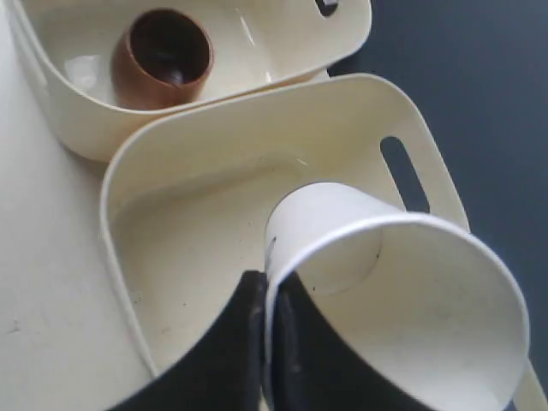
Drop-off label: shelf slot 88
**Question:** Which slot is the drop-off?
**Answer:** slot 88

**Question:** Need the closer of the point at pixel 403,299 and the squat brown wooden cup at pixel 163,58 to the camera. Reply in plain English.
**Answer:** Weighing the point at pixel 403,299 against the squat brown wooden cup at pixel 163,58 for camera distance, the nearer is the point at pixel 403,299.

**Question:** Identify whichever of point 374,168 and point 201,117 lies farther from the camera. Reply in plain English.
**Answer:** Given point 374,168 and point 201,117, the farther one from the lens is point 374,168.

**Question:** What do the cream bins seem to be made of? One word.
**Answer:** plastic

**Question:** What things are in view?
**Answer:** two cream bins, a brown cup, a white cup

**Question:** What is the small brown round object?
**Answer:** a cup

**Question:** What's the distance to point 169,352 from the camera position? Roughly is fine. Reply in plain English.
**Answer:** From the viewpoint of this photo, point 169,352 is 338 mm away.

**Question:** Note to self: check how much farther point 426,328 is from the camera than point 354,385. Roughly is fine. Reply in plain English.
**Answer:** Behind point 354,385, at a greater camera distance, sits point 426,328, by 94 mm.

